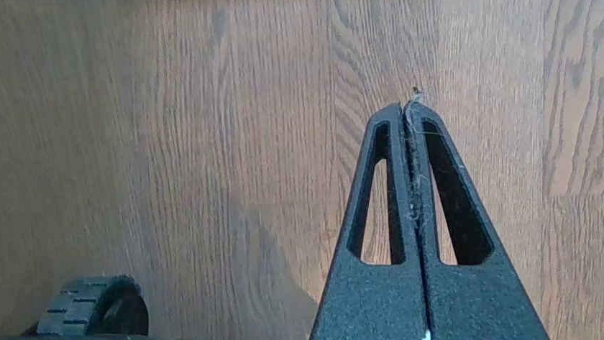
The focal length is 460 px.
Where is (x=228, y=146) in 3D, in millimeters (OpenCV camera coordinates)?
(-88, -29, 579)

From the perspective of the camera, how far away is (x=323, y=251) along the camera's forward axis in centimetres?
58.1

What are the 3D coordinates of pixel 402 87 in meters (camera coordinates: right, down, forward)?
(0.118, -0.097, 0.530)

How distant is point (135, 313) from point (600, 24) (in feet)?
2.093

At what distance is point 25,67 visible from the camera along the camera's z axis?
1.973ft

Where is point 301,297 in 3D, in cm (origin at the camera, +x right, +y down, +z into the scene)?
(0.2, 16.0, 59.7)

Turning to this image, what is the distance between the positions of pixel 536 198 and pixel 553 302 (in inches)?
5.20

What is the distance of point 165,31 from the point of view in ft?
1.858

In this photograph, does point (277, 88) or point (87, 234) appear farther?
point (87, 234)

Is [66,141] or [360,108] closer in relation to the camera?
[360,108]

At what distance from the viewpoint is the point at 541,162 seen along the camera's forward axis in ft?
1.689

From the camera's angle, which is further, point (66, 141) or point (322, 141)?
point (66, 141)

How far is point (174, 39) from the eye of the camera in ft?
1.857

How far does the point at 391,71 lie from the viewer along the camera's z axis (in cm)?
52.9

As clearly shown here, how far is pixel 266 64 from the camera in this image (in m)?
0.553

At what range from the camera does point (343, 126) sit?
55.0cm

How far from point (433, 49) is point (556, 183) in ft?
0.715

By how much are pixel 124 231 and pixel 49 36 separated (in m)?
0.252

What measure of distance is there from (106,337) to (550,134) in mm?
503

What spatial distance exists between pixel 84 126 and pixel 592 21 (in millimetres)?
619

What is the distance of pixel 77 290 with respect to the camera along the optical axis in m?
0.545
